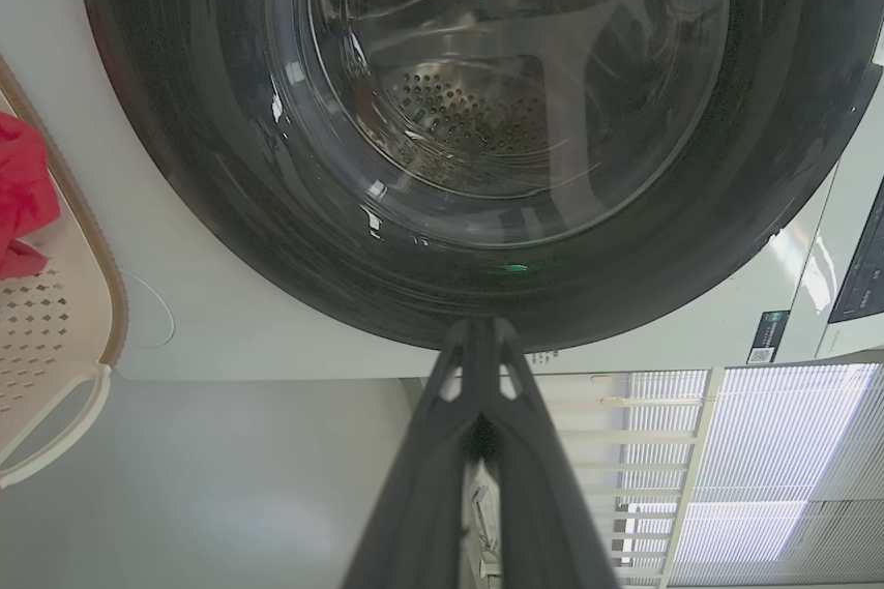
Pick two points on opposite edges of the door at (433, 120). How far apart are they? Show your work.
Real span ~ 46.2 cm
Edges: (129, 120), (859, 120)
Span in pixels = 859 - 129 = 730 px
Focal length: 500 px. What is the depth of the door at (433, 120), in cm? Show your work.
Depth = focal length * real span / span in pixels = 500 * 46.2 / 730 = 31.6 cm
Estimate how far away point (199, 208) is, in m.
0.367
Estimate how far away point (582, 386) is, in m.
1.675
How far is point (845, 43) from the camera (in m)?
0.265
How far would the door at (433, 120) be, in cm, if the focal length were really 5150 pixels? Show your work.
Depth = focal length * real span / span in pixels = 5150 * 46.2 / 730 = 325.9 cm
